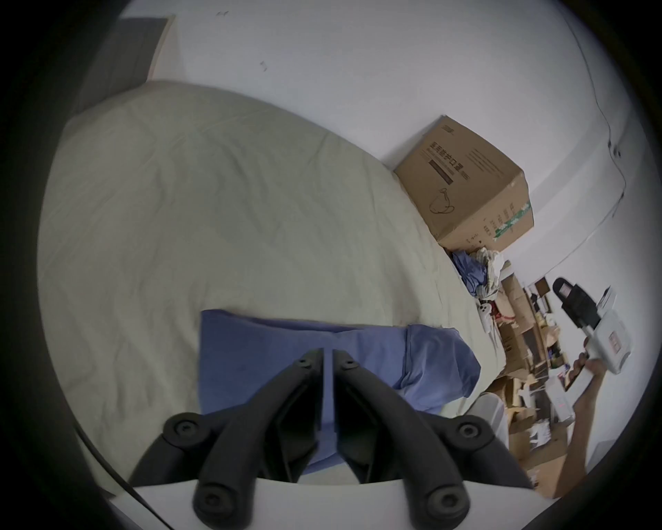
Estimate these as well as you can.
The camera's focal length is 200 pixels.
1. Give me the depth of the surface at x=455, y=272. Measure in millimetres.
691 millimetres.
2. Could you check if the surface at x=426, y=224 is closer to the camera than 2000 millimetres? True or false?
True.
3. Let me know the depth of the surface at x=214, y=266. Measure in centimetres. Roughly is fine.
20 centimetres.
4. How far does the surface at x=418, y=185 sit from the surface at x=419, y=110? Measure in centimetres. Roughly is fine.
44 centimetres.
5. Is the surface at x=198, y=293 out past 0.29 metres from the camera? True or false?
False.
